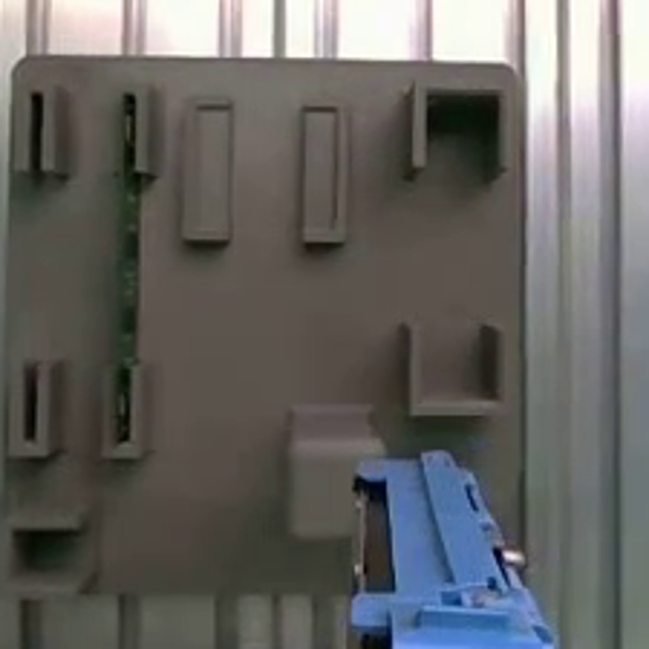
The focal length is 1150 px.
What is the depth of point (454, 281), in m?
0.46
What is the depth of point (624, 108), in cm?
48.1
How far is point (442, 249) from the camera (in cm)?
46.4
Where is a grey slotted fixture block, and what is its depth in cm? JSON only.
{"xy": [275, 255], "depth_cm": 45.8}
